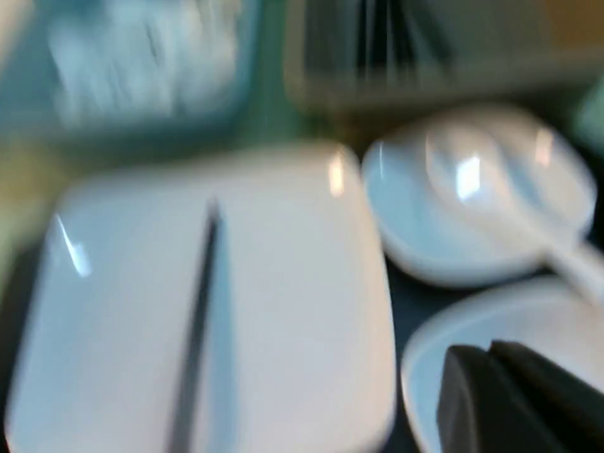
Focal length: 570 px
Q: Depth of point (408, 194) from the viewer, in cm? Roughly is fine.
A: 36 centimetres
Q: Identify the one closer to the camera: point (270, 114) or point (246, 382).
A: point (246, 382)
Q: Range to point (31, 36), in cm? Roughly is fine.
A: 45 centimetres
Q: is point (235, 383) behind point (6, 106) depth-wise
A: no
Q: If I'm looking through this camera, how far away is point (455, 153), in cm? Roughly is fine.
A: 37 centimetres
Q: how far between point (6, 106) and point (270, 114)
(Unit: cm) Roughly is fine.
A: 20 centimetres
